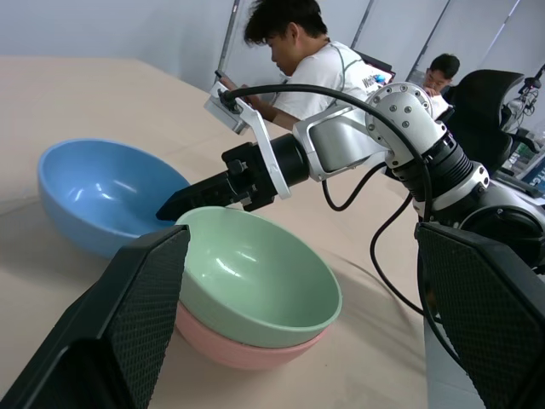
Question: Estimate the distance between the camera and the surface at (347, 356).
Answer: About 29.2 cm.

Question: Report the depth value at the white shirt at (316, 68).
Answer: About 102.3 cm.

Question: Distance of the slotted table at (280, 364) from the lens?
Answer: No slotted table in view, so I can't say.

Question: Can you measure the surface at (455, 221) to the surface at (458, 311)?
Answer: About 26.3 cm.

